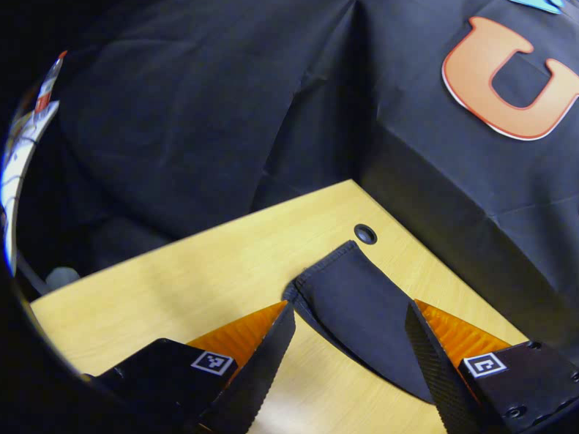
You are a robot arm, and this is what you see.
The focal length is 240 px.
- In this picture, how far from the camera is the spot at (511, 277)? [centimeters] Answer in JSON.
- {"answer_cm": 33.3}
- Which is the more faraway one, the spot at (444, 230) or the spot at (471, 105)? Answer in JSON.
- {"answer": "spot at (444, 230)"}
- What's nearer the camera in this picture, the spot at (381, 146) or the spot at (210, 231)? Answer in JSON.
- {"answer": "spot at (210, 231)"}
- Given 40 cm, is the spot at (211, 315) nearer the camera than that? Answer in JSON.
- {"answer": true}
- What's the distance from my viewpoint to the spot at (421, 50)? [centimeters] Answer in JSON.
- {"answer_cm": 32.0}
